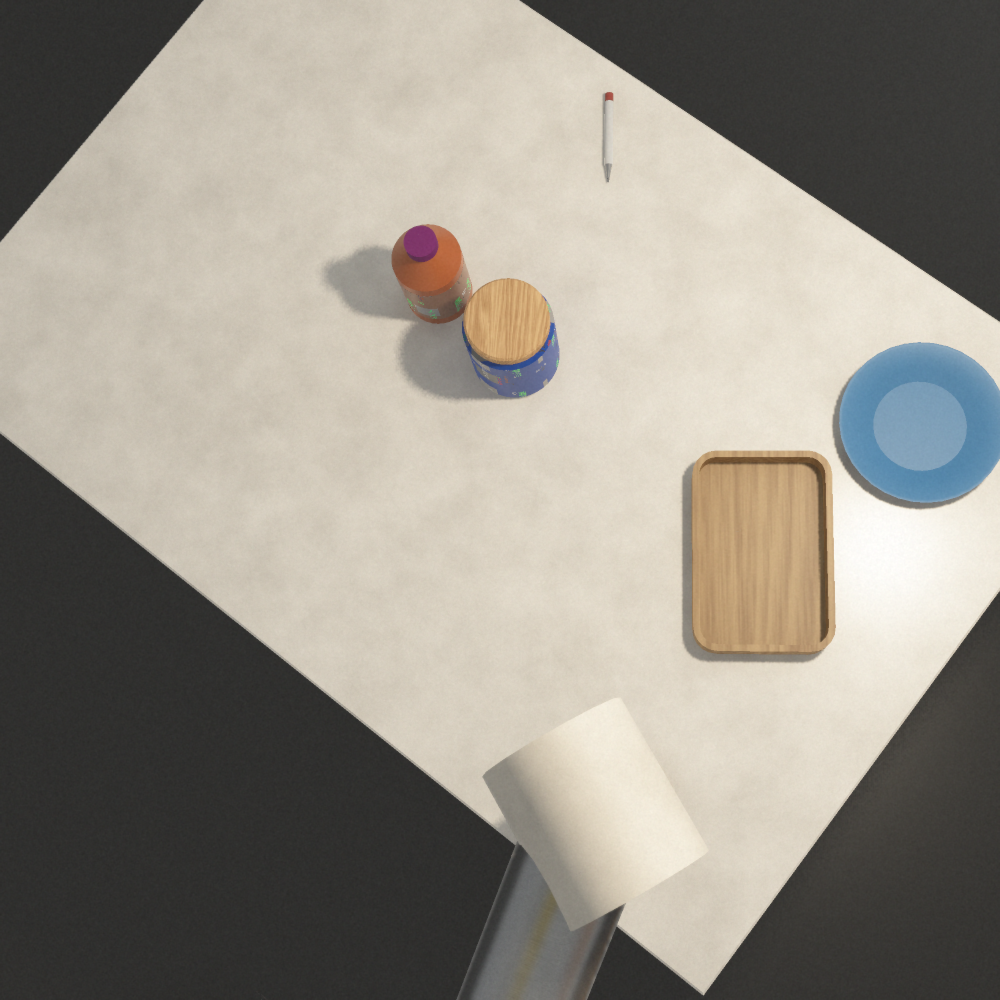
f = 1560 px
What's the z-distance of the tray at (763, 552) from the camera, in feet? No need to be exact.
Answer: Somewhere near 5ft.
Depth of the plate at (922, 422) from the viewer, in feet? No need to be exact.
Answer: The camera is 5ft from the plate at (922, 422).
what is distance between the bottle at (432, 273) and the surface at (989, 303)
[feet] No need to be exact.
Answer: I get 4ft.
